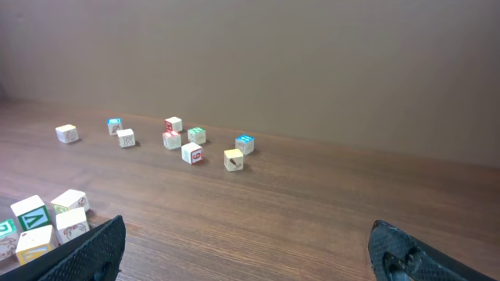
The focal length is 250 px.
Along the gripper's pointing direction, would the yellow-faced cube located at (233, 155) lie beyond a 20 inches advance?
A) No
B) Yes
A
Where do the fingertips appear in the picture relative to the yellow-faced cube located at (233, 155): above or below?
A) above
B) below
B
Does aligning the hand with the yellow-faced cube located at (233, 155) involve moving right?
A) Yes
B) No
B
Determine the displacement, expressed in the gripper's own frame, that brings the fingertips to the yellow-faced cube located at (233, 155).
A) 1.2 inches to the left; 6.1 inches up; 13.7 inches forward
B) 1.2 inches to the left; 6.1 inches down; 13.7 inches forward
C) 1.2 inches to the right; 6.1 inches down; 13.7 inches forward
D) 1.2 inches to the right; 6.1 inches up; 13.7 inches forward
B
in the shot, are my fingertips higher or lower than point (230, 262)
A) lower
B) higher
B
